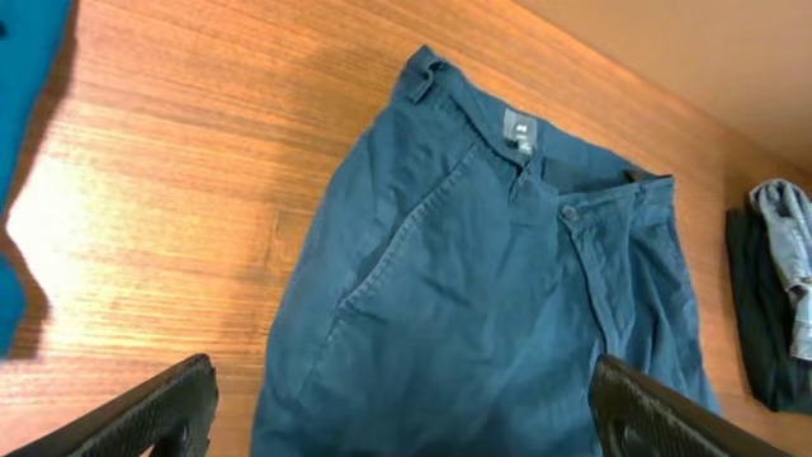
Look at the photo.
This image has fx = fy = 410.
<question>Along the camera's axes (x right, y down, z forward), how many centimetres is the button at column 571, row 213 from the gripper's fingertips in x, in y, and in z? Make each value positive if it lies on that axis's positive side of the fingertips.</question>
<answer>(15.8, -4.9, 29.7)</answer>
